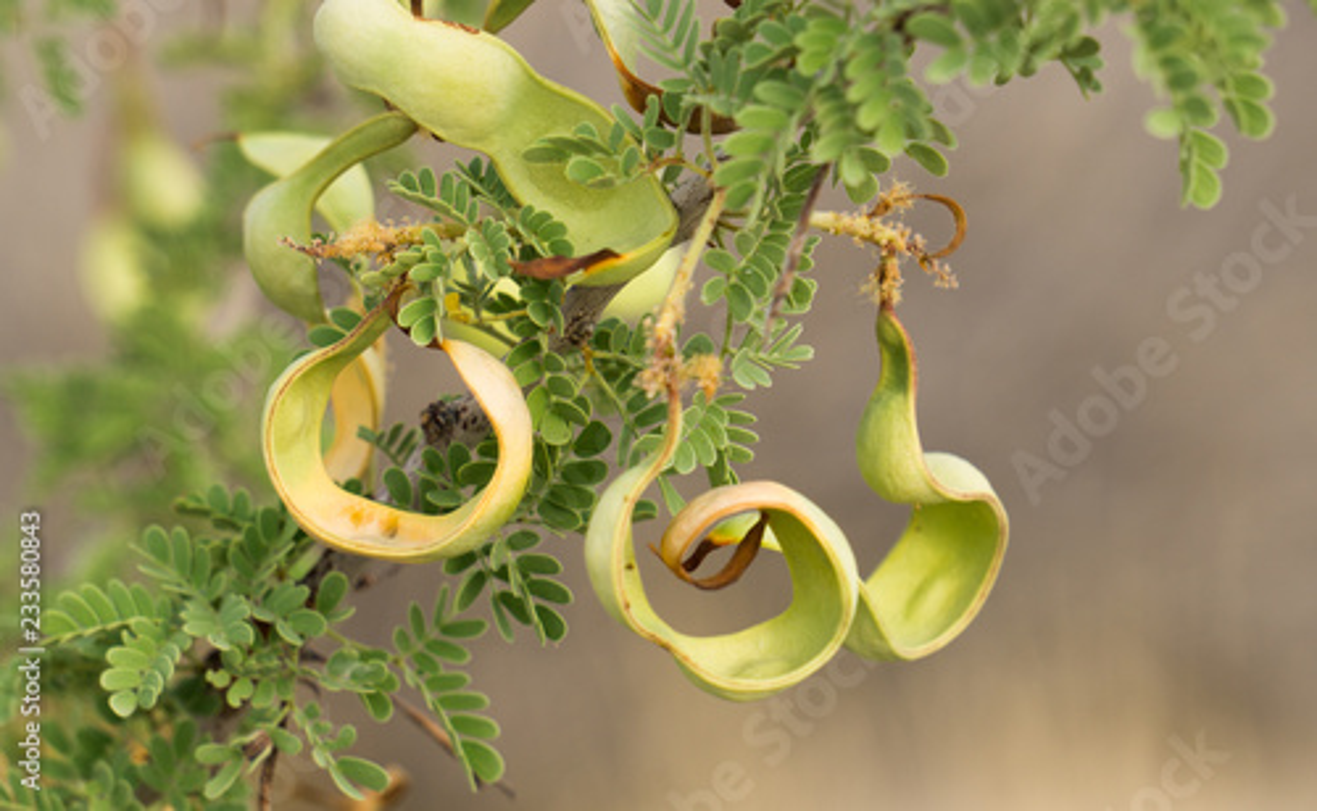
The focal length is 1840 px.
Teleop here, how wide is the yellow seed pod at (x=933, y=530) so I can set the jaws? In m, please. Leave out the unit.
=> 0.014
